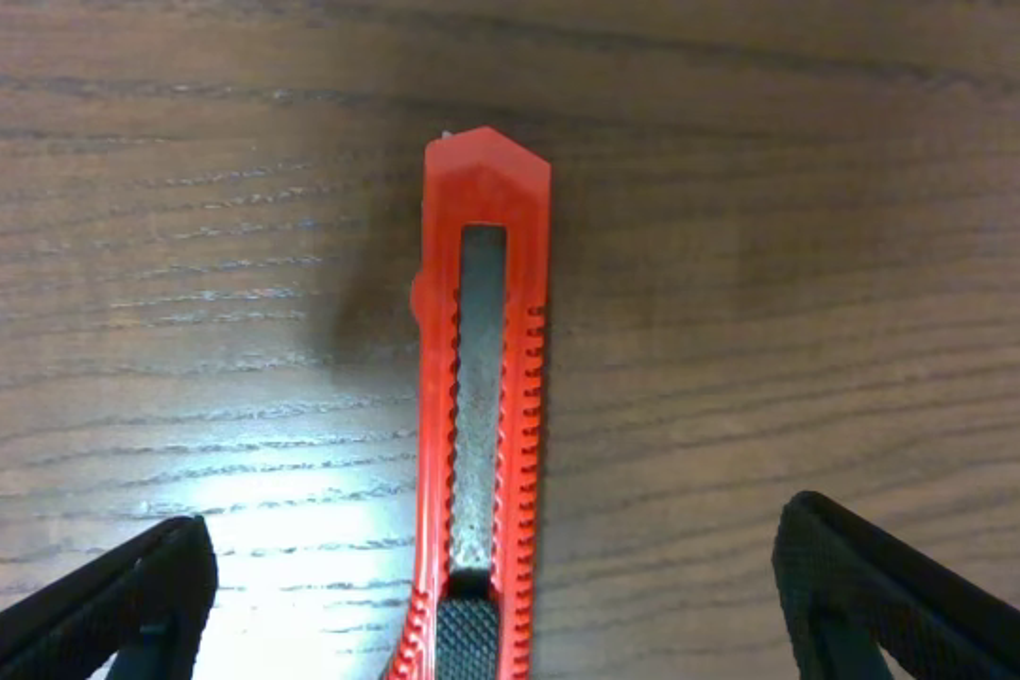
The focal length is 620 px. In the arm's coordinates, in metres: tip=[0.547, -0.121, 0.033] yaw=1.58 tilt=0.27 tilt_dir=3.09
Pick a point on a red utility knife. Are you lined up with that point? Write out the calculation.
Red utility knife: at (482, 276)
Going straight down, the gripper lands at: (468, 479)
Gap right in the image ≈ 0.002 m
Gap up in the image ≈ 0.042 m
Image right, in the arm's axes = (cos(yaw), sin(yaw)) = (cos(1.58), sin(1.58)) = (-0.009, 1.000)
Image up, in the arm's axes = (-sin(yaw), cos(yaw)) = (-1.000, -0.009)
Move = gap right × image right + gap up × image up = 0.002 × (-0.009, 1.000) + 0.042 × (-1.000, -0.009) = (-0.042, 0.002) m
New position = tip + move = (0.547, -0.121) + (-0.042, 0.002) = (0.505, -0.119) m
Length of the move = √((-0.042)² + 0.002²) = 0.042 m
Lined up (within 0.02 m)? 0.042 ≥ 0.02, so no
